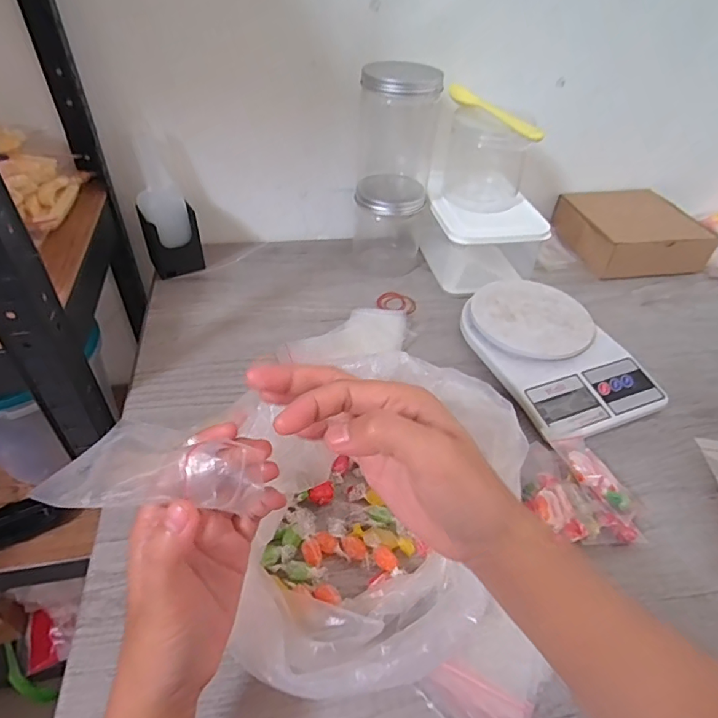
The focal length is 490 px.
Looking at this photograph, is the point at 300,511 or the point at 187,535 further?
the point at 300,511

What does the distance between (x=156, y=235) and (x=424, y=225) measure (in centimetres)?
35.6

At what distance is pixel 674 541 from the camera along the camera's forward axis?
38.5 centimetres

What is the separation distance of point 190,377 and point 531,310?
1.247 ft

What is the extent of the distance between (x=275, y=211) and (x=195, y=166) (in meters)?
0.118

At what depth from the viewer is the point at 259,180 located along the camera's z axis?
66.4 centimetres

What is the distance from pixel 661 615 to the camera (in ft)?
1.146

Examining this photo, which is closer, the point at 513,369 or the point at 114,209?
the point at 513,369

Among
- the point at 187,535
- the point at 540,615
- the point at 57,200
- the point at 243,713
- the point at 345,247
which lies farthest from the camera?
the point at 345,247

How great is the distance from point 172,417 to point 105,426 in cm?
9.2

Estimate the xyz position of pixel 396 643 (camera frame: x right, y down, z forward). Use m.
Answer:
(0.022, 0.163, 0.278)

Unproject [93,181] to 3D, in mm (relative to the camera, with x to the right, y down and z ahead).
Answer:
(-317, -213, 581)

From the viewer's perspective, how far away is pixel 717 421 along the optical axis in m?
0.493

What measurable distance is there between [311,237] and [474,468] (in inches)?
22.84

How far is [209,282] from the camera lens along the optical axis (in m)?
0.627

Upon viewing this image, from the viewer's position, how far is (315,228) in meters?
0.714

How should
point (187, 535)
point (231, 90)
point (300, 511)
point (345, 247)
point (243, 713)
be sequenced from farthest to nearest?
1. point (345, 247)
2. point (231, 90)
3. point (300, 511)
4. point (243, 713)
5. point (187, 535)

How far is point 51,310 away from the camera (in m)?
0.398

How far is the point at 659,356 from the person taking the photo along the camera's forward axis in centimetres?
57.5

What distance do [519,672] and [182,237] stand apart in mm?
569

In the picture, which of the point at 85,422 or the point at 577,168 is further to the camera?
the point at 577,168

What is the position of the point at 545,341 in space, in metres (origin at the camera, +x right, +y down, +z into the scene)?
(0.197, -0.018, 0.514)

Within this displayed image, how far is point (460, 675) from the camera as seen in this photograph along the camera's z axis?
30.3 cm
